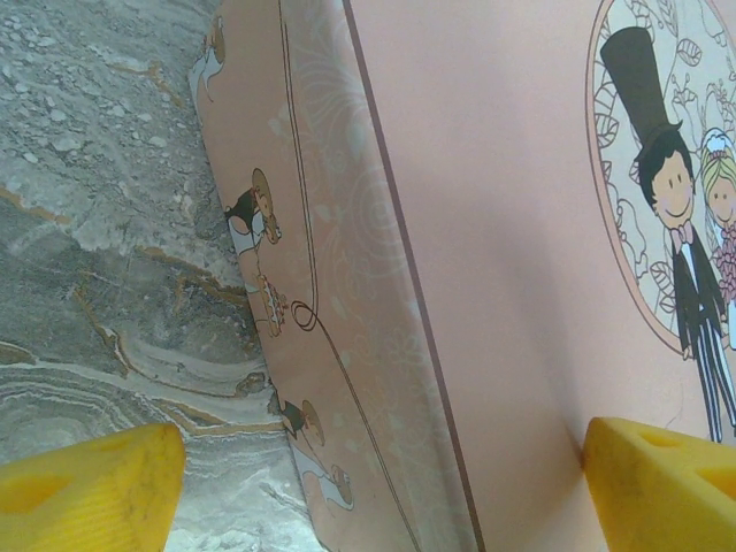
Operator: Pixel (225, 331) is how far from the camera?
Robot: 13.9 centimeters
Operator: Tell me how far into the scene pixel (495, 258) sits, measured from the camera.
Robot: 8.3 centimeters
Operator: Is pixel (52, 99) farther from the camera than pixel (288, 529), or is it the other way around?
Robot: pixel (288, 529)
